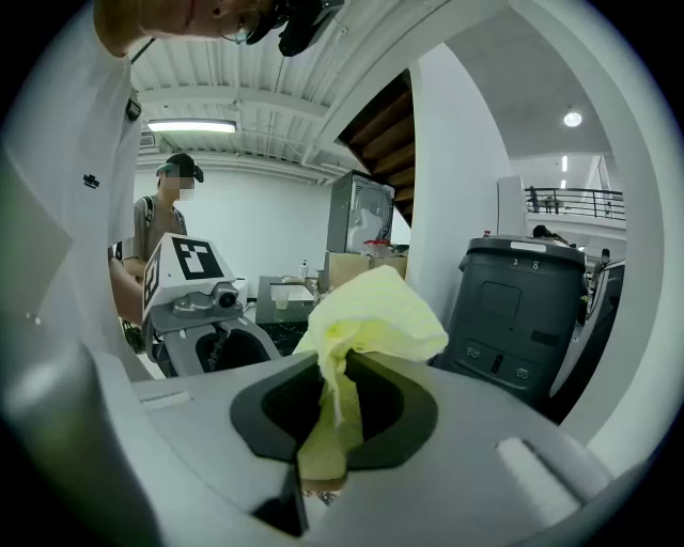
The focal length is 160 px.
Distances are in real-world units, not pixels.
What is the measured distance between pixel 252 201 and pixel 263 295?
96.40 inches

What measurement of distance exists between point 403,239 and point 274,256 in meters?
2.373

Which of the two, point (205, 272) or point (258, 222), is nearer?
point (205, 272)

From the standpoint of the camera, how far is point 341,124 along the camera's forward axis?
1.433 m

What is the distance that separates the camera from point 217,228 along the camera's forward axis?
244.0 cm

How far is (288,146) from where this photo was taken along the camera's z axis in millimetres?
2230

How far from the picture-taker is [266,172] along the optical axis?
2549 millimetres

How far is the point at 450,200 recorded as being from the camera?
0.756 meters

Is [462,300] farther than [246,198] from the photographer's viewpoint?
No

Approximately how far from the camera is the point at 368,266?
0.764 metres

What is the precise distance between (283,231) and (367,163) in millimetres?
1888

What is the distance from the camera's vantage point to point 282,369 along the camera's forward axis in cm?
7.1

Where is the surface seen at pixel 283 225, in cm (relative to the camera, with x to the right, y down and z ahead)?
(-109.5, -87.6, 293.2)

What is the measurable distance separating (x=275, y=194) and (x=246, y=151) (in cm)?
97.4

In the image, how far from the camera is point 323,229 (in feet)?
10.600

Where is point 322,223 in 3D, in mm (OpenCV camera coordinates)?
(-383, -980, 3214)

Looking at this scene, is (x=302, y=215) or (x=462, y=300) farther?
(x=302, y=215)
